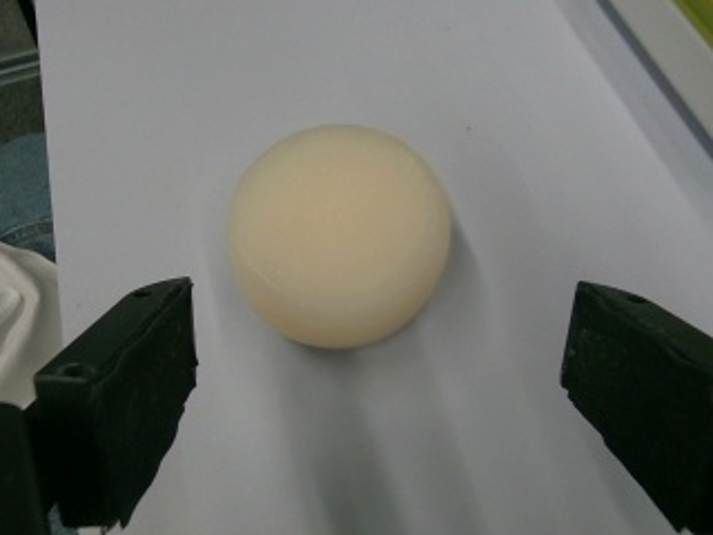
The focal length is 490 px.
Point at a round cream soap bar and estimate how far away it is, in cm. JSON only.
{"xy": [339, 210], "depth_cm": 13.2}
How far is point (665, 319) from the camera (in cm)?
7.5
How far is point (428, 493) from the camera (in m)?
0.139
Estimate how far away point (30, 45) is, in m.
1.037
